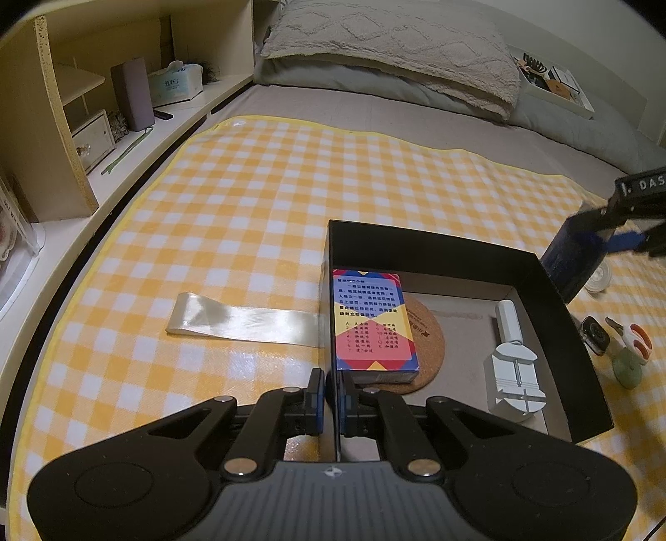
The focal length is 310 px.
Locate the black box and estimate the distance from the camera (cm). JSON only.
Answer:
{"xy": [421, 239], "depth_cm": 23.4}

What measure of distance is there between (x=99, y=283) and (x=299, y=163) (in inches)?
11.92

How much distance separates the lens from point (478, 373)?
9.17 inches

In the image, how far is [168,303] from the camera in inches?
9.11

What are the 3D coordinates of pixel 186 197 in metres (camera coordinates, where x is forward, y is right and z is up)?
(0.323, -0.173, 0.126)

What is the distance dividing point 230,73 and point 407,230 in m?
0.82

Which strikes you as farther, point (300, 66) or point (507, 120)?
point (507, 120)

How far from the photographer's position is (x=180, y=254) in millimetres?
267

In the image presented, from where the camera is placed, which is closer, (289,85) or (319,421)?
(319,421)

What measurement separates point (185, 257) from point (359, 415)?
0.24 meters

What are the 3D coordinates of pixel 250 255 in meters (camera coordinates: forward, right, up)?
(0.278, -0.076, 0.045)

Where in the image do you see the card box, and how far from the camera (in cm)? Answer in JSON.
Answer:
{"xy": [371, 323], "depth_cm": 21.5}

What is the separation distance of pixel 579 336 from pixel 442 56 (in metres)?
0.79

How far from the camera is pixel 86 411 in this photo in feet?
0.53

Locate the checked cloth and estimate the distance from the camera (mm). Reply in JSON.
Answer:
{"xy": [250, 200], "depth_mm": 333}

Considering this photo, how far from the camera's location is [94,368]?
18.3 cm

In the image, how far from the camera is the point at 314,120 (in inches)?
20.51

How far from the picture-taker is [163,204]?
0.31 m

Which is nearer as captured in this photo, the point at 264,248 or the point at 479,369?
the point at 479,369

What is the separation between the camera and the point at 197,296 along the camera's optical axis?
0.744 feet
